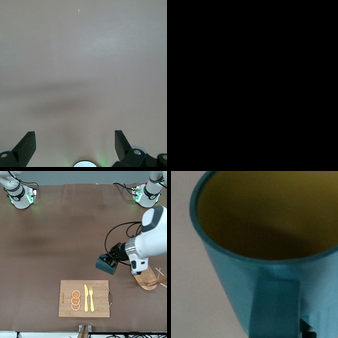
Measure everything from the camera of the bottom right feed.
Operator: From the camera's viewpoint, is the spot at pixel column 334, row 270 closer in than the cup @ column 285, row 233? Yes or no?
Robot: Yes.
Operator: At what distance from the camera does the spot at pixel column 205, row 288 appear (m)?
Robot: 0.625 metres, roughly.
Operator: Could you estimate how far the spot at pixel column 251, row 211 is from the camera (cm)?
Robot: It's roughly 18.0 centimetres from the lens.
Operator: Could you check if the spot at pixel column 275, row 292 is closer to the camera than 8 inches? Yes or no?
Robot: Yes.
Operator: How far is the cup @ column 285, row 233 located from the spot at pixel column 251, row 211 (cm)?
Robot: That's roughly 2.8 centimetres.
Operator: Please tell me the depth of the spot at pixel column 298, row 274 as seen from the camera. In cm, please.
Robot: About 11.5 centimetres.
